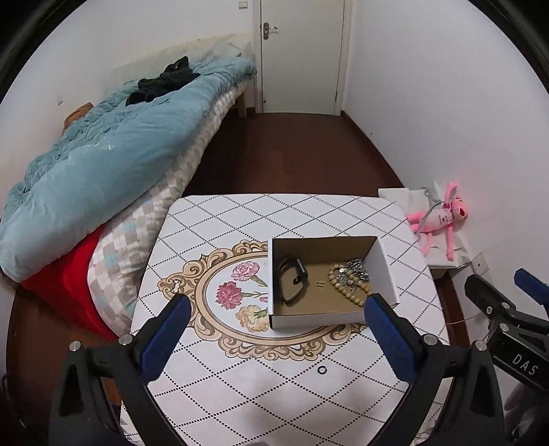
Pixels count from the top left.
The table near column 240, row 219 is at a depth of 0.427 metres.
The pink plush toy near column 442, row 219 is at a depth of 0.663 metres.
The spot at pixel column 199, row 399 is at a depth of 0.214 metres.
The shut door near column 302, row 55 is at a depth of 1.483 metres.
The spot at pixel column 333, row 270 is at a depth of 0.344 metres.
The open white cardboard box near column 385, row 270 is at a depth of 0.282 metres.
